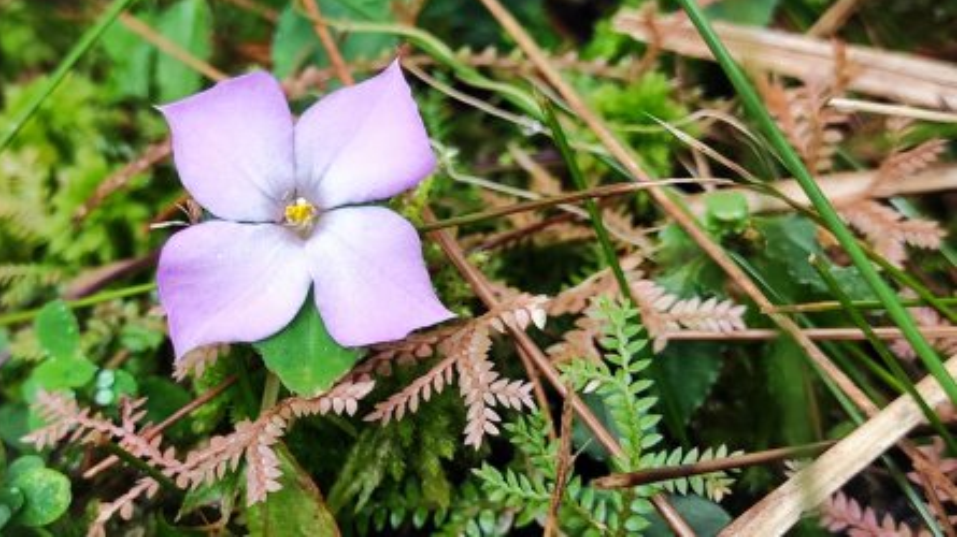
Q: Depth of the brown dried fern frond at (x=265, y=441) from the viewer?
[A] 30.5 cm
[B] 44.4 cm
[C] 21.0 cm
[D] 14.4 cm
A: [D] 14.4 cm
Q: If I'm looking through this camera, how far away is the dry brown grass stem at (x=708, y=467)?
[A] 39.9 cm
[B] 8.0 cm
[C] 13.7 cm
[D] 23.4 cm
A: [C] 13.7 cm
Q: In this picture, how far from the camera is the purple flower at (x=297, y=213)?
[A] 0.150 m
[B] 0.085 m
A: [A] 0.150 m
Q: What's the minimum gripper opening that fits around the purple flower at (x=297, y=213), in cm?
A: 3.2 cm
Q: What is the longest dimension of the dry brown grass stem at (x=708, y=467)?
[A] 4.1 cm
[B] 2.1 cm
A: [B] 2.1 cm
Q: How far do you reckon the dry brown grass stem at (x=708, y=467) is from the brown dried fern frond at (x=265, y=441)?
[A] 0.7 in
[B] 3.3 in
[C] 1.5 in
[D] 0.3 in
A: [C] 1.5 in
